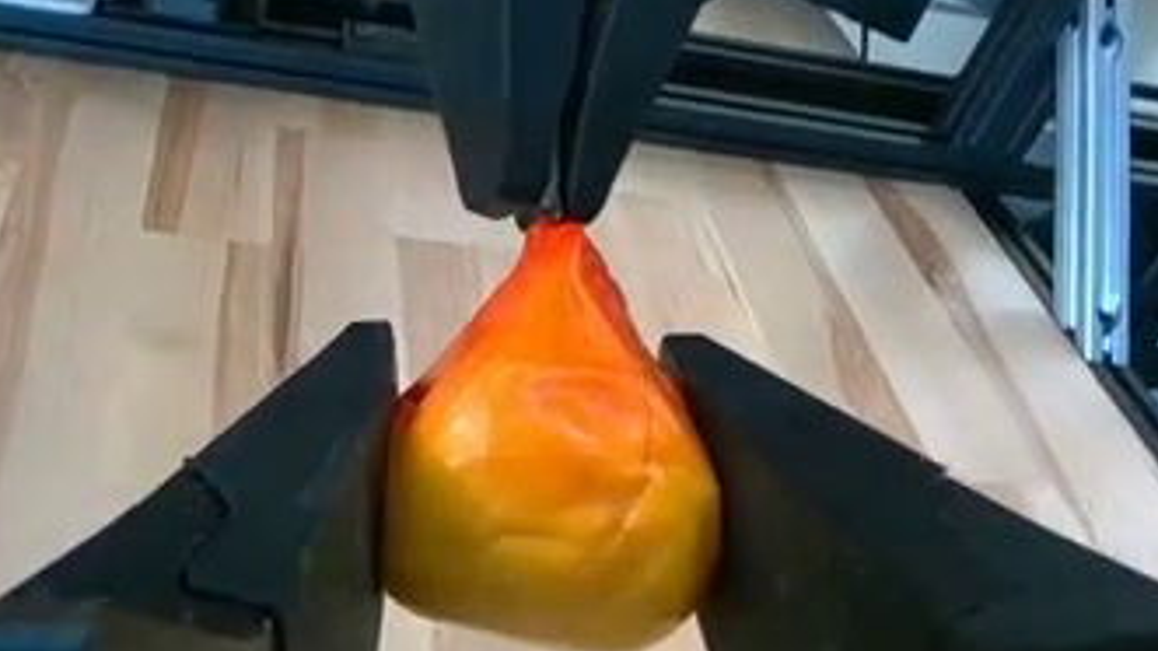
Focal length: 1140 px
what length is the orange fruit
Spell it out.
Four centimetres.
